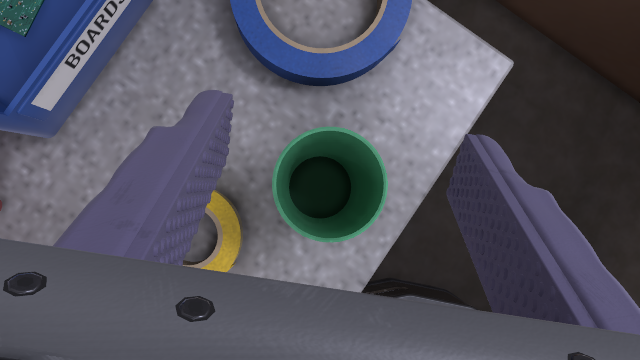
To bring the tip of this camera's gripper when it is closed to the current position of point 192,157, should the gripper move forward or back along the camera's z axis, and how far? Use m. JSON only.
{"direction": "back", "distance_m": 0.054}

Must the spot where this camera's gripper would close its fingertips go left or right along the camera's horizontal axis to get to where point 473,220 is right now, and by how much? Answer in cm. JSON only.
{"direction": "right", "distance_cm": 3.6}

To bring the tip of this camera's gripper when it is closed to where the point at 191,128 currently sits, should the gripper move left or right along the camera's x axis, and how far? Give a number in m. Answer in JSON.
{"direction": "left", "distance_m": 0.042}

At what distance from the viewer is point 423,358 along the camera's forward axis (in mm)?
67

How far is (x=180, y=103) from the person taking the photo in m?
0.35

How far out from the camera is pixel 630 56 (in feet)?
3.68

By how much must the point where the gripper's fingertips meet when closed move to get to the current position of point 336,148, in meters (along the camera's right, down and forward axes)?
(0.001, -0.007, 0.132)

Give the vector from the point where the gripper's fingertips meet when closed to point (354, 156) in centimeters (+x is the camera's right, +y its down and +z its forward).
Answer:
(1.1, -0.2, 12.5)

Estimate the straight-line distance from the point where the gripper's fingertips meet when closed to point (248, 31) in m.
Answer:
0.17

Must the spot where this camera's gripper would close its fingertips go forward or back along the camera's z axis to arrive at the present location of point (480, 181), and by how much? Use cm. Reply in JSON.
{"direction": "back", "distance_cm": 2.7}

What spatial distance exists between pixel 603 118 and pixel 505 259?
1.28m

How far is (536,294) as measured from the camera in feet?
0.38

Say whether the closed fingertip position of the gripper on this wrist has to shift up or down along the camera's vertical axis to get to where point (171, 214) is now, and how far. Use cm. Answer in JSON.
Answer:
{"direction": "down", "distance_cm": 1.8}

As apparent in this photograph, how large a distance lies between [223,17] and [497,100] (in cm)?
99.7

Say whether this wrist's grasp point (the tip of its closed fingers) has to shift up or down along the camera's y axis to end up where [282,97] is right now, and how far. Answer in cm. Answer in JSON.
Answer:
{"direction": "up", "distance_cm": 4.2}

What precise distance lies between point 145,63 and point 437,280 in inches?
38.83

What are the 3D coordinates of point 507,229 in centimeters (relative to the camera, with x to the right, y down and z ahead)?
(4.6, 1.2, 13.5)

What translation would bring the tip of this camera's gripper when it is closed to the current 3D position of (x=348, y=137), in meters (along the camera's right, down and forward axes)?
(0.006, -0.010, 0.094)

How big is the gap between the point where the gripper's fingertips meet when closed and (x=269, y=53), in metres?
0.16

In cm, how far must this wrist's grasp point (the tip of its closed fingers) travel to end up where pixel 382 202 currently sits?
9.2
